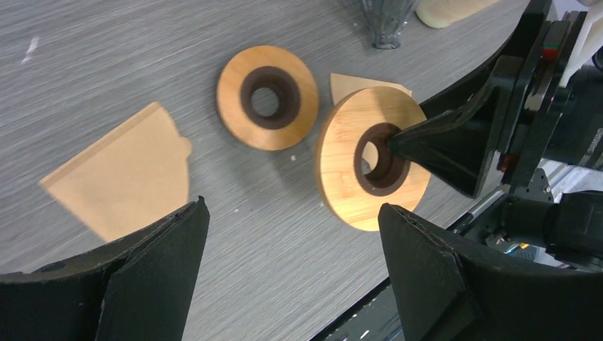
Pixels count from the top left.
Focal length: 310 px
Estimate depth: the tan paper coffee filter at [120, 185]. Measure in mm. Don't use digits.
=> two hundred seventy millimetres
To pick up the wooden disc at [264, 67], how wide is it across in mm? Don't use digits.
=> one hundred millimetres
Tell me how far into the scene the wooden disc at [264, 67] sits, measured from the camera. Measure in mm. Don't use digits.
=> two hundred ninety-one millimetres
